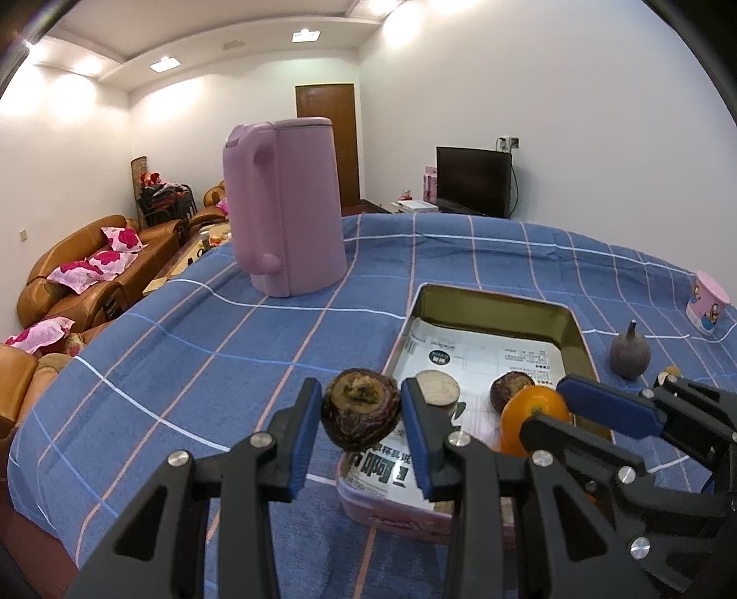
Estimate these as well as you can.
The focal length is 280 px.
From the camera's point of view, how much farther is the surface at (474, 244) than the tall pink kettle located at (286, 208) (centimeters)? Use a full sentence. Behind the tall pink kettle located at (286, 208), at a greater camera distance, sits the surface at (474, 244), by 9 cm.
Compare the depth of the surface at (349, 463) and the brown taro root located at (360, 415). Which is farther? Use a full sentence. Comparing the surface at (349, 463) with the brown taro root located at (360, 415), the object at greater depth is the surface at (349, 463).
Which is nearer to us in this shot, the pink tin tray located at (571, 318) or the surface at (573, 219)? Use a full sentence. In the depth comparison of the pink tin tray located at (571, 318) and the surface at (573, 219), the closer one is the pink tin tray located at (571, 318).
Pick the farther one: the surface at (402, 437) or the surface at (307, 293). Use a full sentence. Between the surface at (402, 437) and the surface at (307, 293), the more distant from the lens is the surface at (307, 293).
